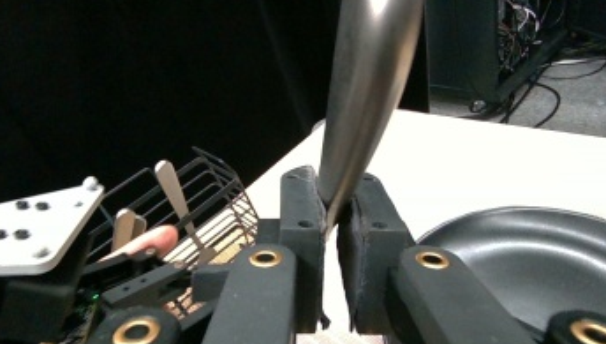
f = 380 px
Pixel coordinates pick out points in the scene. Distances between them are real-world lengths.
What's the length of the vector from pixel 231,164 to pixel 74,110?
51.2 cm
Distance of pixel 44,290 from the lens?
14.1 cm
Relative to the camera, is pixel 74,110 farther off than pixel 180,205?
yes
Between pixel 494,239 and pixel 251,170, what's the distance?
111.7 cm
Under 240 cm from the camera, pixel 231,164?
yes
How do pixel 103,170 and pixel 494,239 compare, which is closer to the camera?
pixel 494,239
